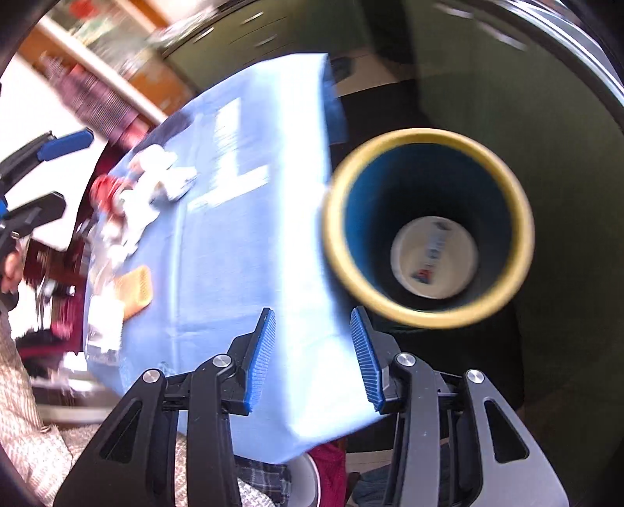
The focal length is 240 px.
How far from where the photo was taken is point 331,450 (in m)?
0.354

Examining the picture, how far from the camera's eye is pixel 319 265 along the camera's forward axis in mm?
246

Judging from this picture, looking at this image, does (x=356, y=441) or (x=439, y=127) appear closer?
(x=356, y=441)

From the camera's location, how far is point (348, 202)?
27.9 centimetres

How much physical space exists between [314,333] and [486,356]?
75.2cm

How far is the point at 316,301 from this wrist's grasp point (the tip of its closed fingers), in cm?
10.2

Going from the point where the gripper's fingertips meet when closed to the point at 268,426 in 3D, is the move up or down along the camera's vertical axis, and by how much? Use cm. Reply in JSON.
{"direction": "down", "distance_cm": 11.0}

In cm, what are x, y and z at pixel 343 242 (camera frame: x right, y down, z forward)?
(3.5, -1.6, 24.6)

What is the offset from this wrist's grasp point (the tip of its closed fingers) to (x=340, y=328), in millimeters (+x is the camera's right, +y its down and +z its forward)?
(32, 37, 112)

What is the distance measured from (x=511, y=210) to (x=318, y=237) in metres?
0.221

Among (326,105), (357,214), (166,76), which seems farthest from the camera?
(166,76)

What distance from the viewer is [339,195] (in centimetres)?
26.3

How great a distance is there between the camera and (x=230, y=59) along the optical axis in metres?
1.213

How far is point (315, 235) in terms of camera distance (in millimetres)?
255

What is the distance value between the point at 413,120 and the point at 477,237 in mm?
948

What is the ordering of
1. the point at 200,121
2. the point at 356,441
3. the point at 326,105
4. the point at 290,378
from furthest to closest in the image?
1. the point at 356,441
2. the point at 326,105
3. the point at 200,121
4. the point at 290,378

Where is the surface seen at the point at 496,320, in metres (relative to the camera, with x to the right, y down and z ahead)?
(0.642, 0.213, 0.616)

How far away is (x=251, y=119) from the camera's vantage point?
0.289 m

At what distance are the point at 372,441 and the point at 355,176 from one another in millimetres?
899

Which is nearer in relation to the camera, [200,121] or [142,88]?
[200,121]

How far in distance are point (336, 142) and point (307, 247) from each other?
432 mm

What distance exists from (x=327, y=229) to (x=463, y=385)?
206 mm

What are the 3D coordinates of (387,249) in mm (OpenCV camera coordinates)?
(121, -13, 361)

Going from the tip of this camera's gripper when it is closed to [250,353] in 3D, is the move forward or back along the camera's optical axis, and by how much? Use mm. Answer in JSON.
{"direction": "back", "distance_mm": 46}

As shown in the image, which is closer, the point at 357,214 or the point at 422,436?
the point at 422,436

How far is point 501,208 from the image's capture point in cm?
20.6

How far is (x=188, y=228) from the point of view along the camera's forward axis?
276mm
